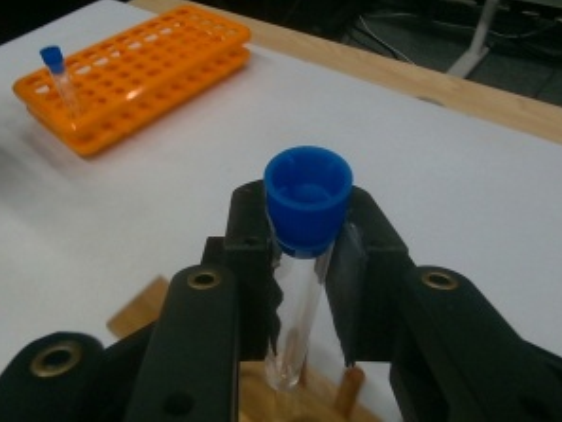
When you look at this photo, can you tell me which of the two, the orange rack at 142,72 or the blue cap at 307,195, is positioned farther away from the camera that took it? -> The orange rack.
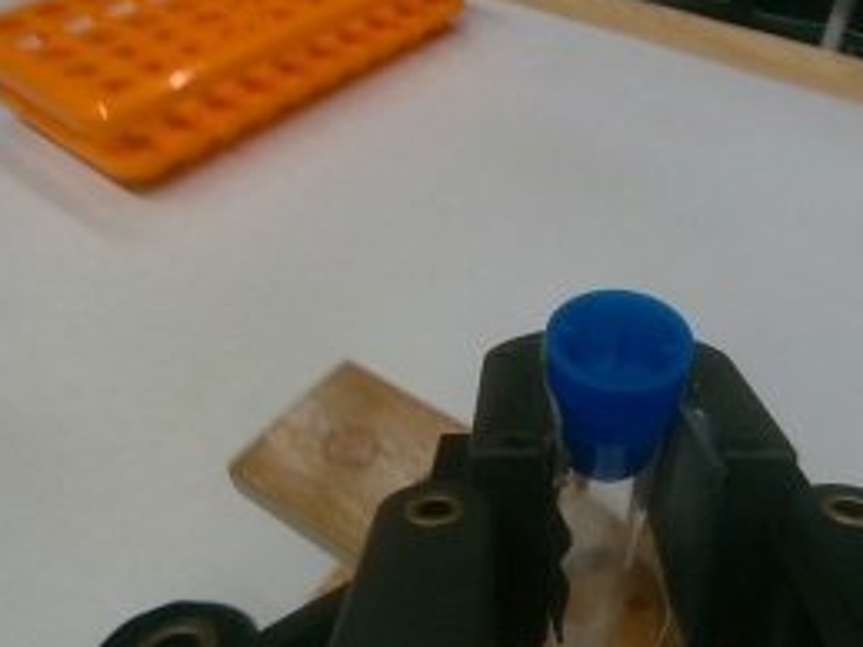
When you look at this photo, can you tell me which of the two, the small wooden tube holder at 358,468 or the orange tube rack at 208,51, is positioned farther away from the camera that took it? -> The orange tube rack.
